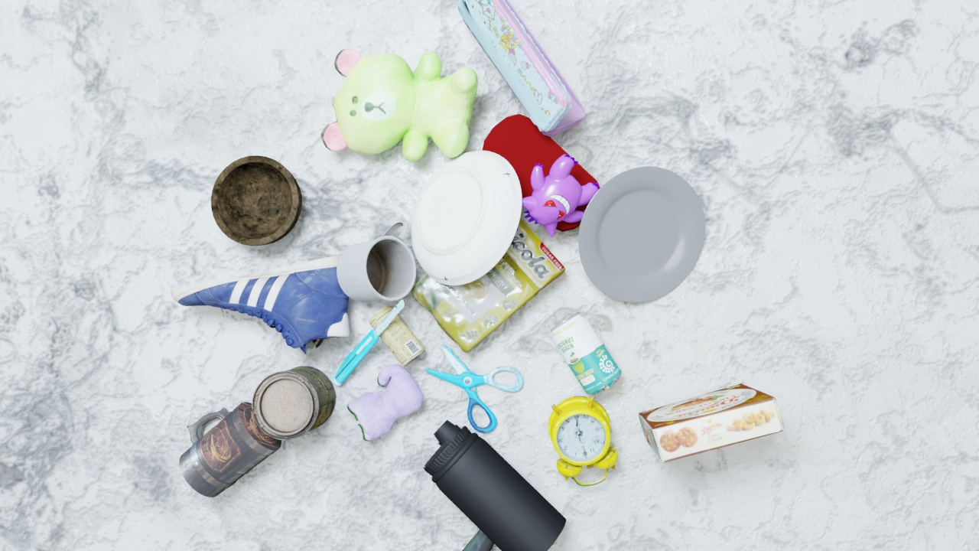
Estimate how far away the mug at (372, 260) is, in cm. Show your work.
Edges: (336, 266), (416, 266)
Physical size across the view ≈ 10.6 cm
Size in the image = 416 - 336 = 80 px
Focal length ≈ 700 px
Depth = focal length · physical size / size in the image = 700 · 10.6 / 80 = 92.8 cm
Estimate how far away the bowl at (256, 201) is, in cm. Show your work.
Edges: (211, 200), (301, 200)
Physical size across the view ≈ 12.4 cm
Size in the image = 301 - 211 = 90 px
Depth = focal length · physical size / size in the image = 700 · 12.4 / 90 = 96.4 cm
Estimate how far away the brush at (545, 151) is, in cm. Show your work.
Edges: (488, 133), (579, 223)
Physical size across the view ≈ 17.1 cm
Size in the image = √((579 - 488)² + (223 - 133)²) = 128 px
Depth = focal length · physical size / size in the image = 700 · 17.1 / 128 = 93.5 cm
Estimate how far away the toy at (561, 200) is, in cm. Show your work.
Edges: (533, 167), (581, 219)
Physical size across the view ≈ 8.9 cm
Size in the image = √((581 - 533)² + (219 - 167)²) = 71 px
Depth = focal length · physical size / size in the image = 700 · 8.9 / 71 = 87.7 cm
